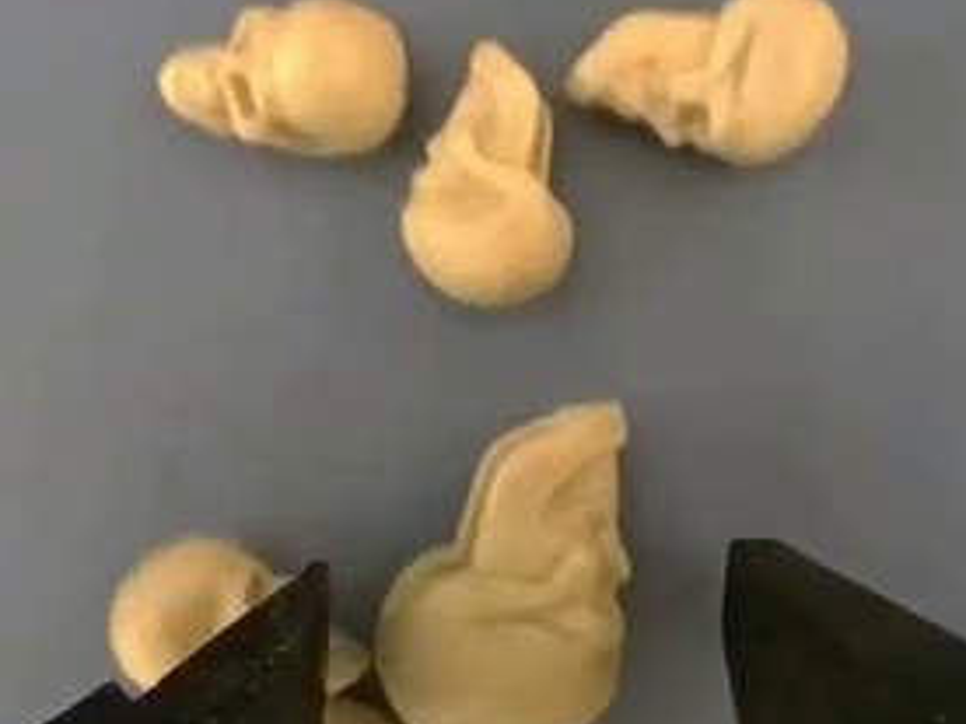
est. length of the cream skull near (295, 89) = 26 mm
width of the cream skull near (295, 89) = 13 mm
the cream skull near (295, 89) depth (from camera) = 108 mm
